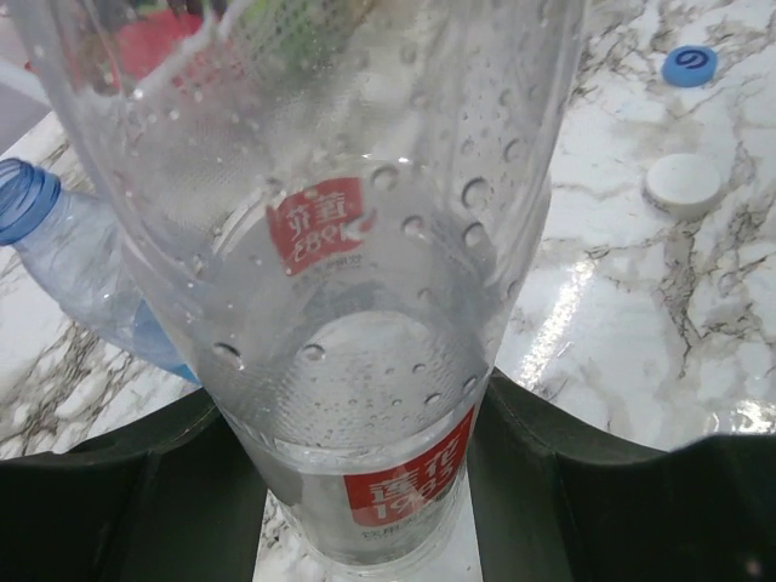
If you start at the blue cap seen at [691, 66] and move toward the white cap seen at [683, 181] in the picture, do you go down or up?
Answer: Down
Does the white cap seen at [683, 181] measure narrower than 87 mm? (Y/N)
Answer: Y
